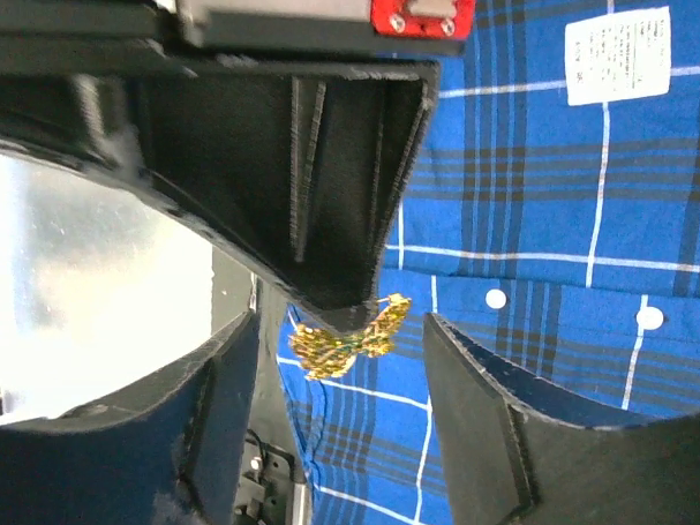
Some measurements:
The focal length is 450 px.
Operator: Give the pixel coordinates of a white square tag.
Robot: <616, 58>
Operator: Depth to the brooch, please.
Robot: Depth: 149 millimetres.
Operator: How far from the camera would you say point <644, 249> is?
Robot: 257 millimetres or so.
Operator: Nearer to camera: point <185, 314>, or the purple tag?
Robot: I'd need a view that shows the purple tag, and this one doesn't.
